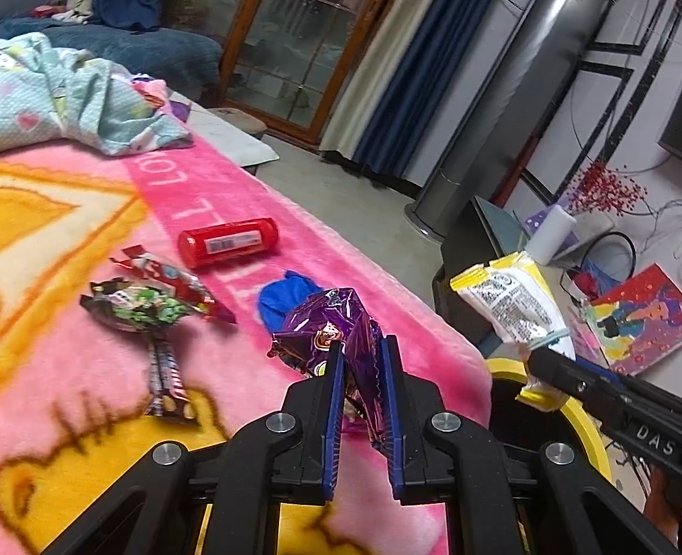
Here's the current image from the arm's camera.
Is a candy bar wrapper in the frame? Return a boolean. true
Please compute the straight-line distance between the crumpled purple foil wrapper at (332, 325) and point (287, 553). Tell me briefly. I get 13.4 centimetres.
Can the camera see the green wrapper right now? Return a boolean. true
Please tell me whether point (462, 244) or the pink blanket at (61, 304) is farther from the camera. Tell me briefly. Point (462, 244) is further.
